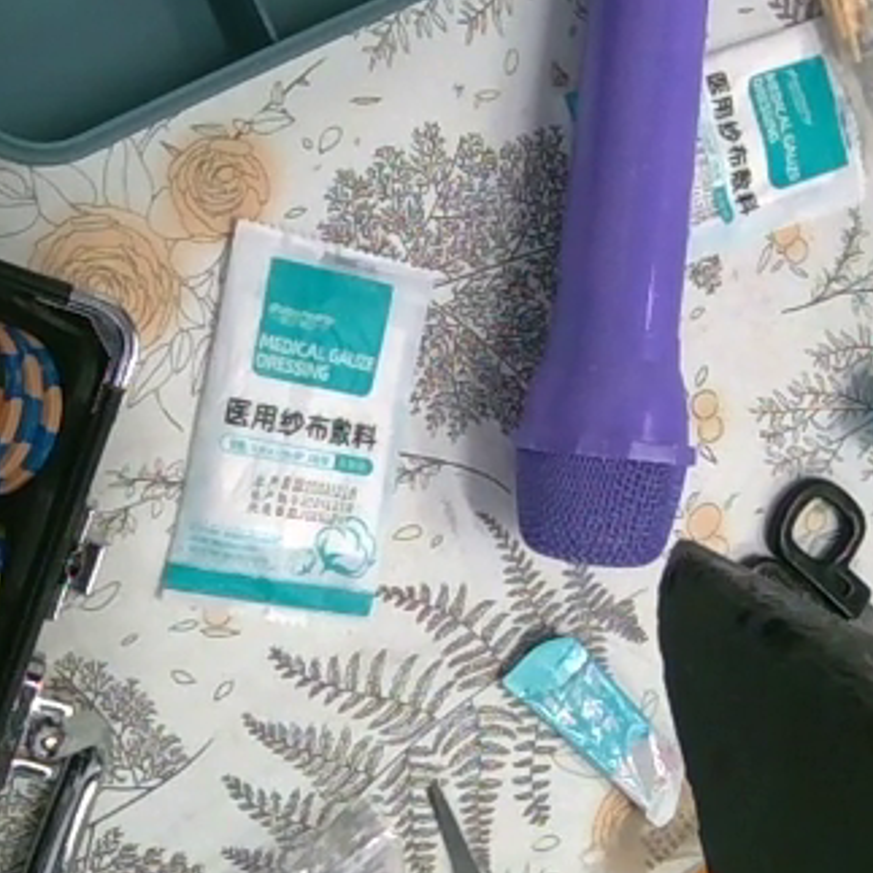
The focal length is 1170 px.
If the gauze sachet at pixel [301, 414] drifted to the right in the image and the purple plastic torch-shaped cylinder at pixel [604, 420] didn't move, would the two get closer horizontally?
yes
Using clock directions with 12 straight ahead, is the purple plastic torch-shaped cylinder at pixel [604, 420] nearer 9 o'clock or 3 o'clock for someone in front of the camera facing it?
9 o'clock
